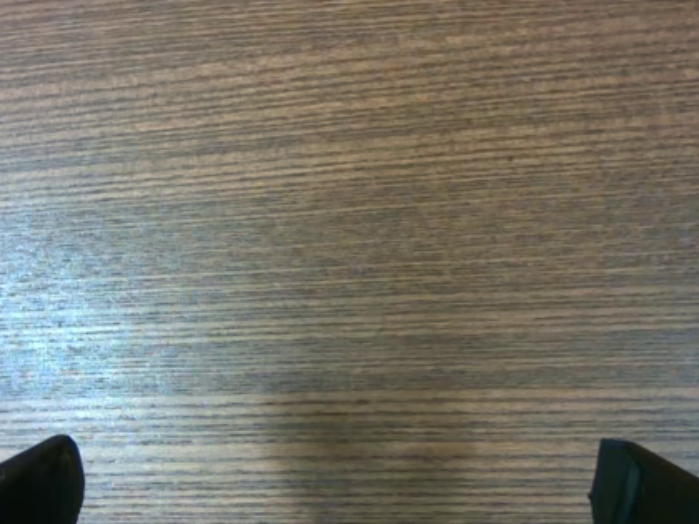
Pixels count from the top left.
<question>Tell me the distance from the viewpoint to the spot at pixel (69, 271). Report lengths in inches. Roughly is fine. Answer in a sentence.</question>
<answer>Relative to the camera, the spot at pixel (69, 271) sits at a depth of 6 inches.</answer>
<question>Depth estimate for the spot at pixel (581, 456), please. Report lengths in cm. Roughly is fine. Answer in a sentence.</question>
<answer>The spot at pixel (581, 456) is at a depth of 13 centimetres.</answer>
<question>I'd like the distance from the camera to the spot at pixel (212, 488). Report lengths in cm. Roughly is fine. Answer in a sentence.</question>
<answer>The depth of the spot at pixel (212, 488) is 14 centimetres.</answer>
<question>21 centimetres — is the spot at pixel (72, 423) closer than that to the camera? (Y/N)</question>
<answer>Y</answer>
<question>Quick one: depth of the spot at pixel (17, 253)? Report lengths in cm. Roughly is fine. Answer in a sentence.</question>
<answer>The distance from the camera to the spot at pixel (17, 253) is 15 centimetres.</answer>
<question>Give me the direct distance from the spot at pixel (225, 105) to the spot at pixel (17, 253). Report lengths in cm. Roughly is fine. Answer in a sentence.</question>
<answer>The Euclidean distance from the spot at pixel (225, 105) to the spot at pixel (17, 253) measures 7 centimetres.</answer>
